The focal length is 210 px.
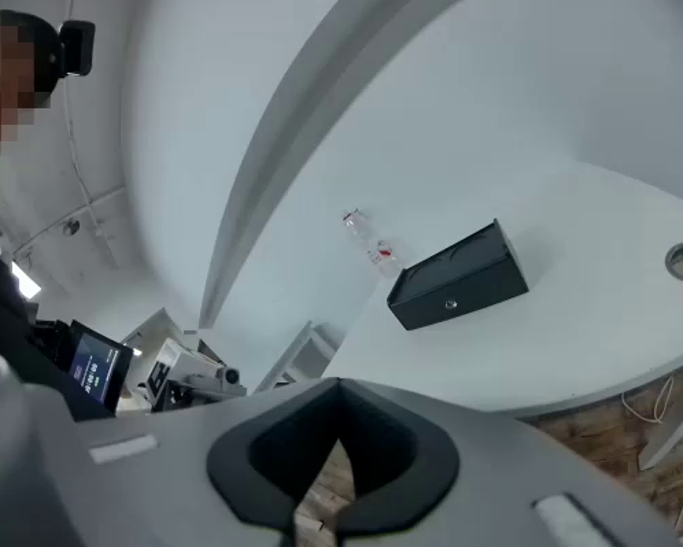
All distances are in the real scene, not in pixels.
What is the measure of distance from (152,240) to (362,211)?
2127 millimetres

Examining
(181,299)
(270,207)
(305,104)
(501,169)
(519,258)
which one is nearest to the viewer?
(519,258)

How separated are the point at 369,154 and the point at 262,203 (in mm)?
568

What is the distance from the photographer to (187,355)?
17.9cm

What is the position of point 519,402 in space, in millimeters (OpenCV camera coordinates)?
(184, 131, 153)

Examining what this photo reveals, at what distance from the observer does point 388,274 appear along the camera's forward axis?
776mm

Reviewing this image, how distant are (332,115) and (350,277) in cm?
64.8

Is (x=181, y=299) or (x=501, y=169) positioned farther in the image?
(x=181, y=299)

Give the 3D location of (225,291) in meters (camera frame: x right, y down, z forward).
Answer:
(-0.958, 0.143, 1.579)

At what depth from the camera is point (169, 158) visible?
3.001 ft

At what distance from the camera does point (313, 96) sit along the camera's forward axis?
0.604 m

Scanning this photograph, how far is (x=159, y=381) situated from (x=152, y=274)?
3.131 metres

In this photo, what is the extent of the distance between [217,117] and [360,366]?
101.9cm

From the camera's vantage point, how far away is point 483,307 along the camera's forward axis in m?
0.307

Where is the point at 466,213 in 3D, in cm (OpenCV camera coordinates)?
(40.1, -19.5, 59.5)

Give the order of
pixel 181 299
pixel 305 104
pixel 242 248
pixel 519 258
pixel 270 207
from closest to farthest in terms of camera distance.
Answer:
pixel 519 258
pixel 305 104
pixel 270 207
pixel 242 248
pixel 181 299

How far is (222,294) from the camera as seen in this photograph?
1629 mm

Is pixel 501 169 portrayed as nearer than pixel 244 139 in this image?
Yes

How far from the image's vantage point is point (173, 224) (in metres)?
1.218

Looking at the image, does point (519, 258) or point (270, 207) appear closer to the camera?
point (519, 258)

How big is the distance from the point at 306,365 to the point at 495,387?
1.689m

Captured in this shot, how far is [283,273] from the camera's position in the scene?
113.4 cm

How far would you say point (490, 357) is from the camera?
22.7cm
